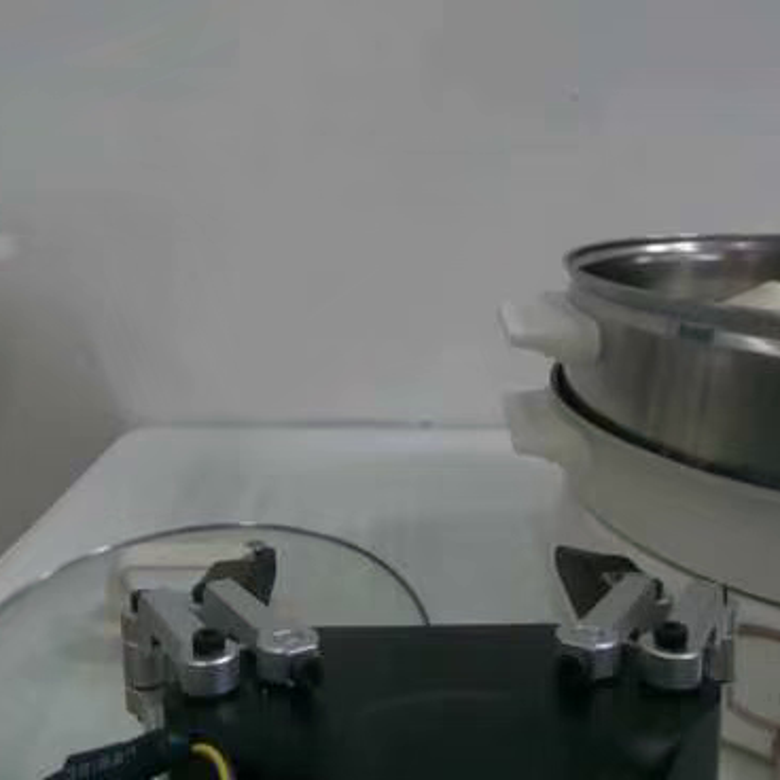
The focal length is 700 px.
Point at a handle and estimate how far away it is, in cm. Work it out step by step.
Location: (547, 325)
Edge pixels: (503, 327), (598, 327)
Size in the image = 598 − 503 = 95 px
Actual size ≈ 4.8 cm
Distance from the camera = focal length × actual size ÷ size in the image = 700 × 4.8 ÷ 95 = 35.4 cm
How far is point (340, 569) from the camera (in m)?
0.492
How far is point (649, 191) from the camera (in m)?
0.661
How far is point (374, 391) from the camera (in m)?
0.736
